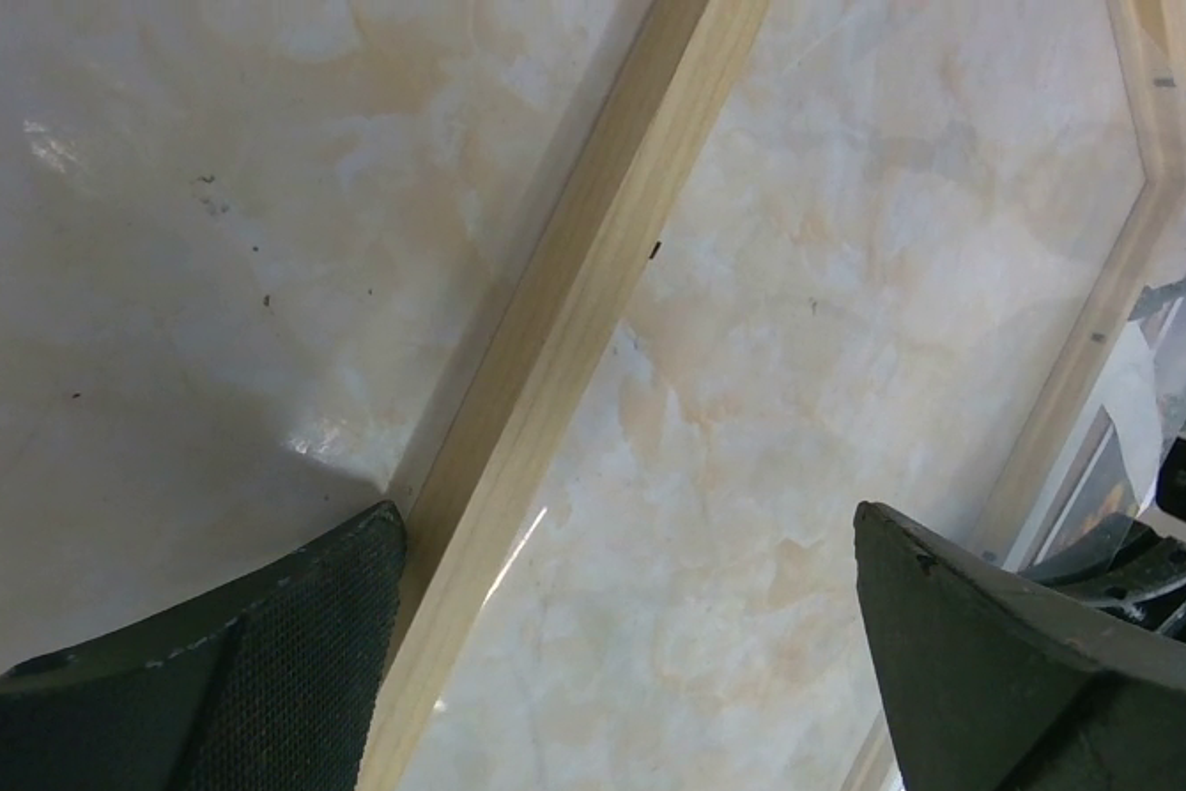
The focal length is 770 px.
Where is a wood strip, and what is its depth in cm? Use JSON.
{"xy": [687, 57], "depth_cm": 15.0}
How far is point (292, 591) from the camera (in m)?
0.098
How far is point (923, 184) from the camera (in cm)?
24.0
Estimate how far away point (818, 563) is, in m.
0.284
